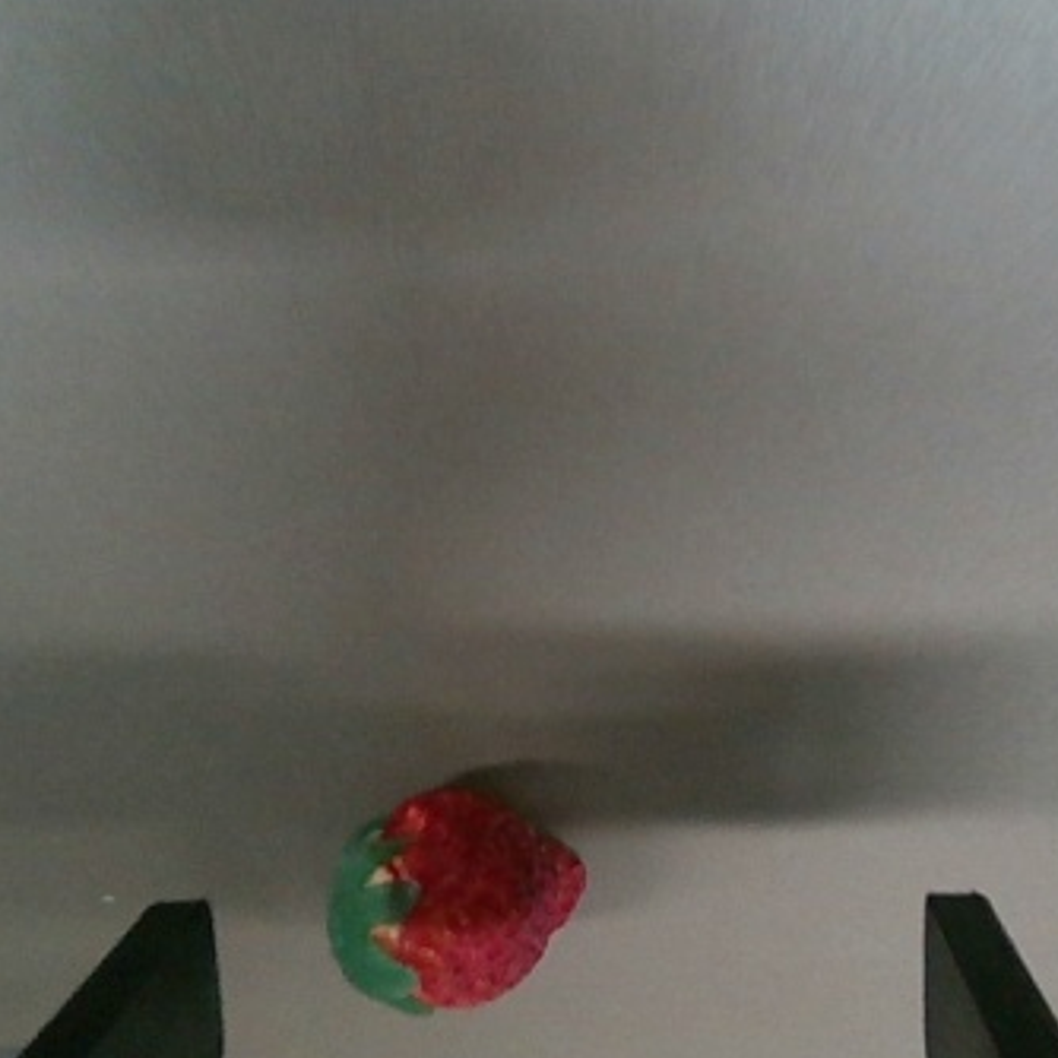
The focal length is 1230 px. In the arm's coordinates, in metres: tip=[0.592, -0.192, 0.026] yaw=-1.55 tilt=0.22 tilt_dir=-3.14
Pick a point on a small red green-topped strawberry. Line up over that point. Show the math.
Small red green-topped strawberry: at (451, 898)
Spot straight below the gripper: (585, 783)
Error right in the image ≈ -0.018 m
Error up in the image ≈ -0.002 m
Image right, in the arm's axes = (cos(yaw), sin(yaw)) = (cos(-1.55), sin(-1.55)) = (0.021, -1.000)
Image up, in the arm's axes = (-sin(yaw), cos(yaw)) = (1.000, 0.021)
Move = error right × image right + error up × image up = -0.018 × (0.021, -1.000) + (-0.002) × (1.000, 0.021) = (-0.002, 0.018) m
New position = tip + move = (0.592, -0.192) + (-0.002, 0.018) = (0.590, -0.174) m
Distance to move = √((-0.002)² + 0.018²) = 0.018 m
Already lined up (within 0.02 m)? 0.018 < 0.02, so yes
